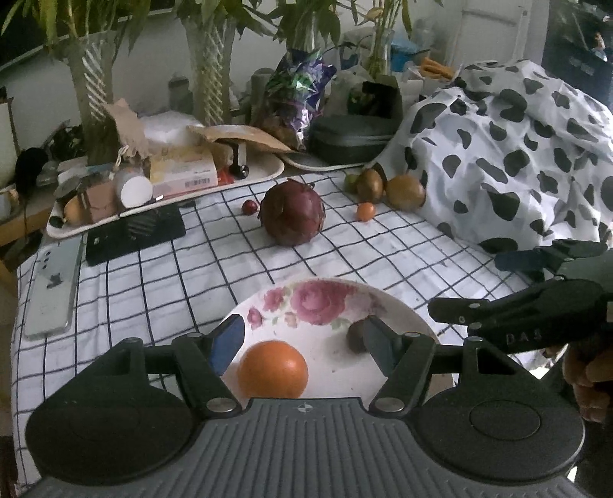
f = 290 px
Q1. open gripper how much for the large dark red fruit @ (293,215)?
A1. 7 cm

Q2. distance from the large dark red fruit @ (293,215) to the cow-print cloth @ (517,153)?
A2. 50 cm

Q3. Guess how far the tiny red fruit @ (250,207) is from the lens.
A3. 39 cm

Q4. how far away is the small dark fruit @ (354,337) from the camera in this shot
A4. 25 cm

Q5. Need to know the nearer one: the cow-print cloth @ (517,153) or the black wallet @ (134,234).
A5. the black wallet

Q6. closer to camera: the black case @ (353,138) or the large dark red fruit @ (293,215)?
A6. the large dark red fruit

Q7. Checking: how far is the flowered white plate @ (326,307) from my camera right now?
A7. 27 cm

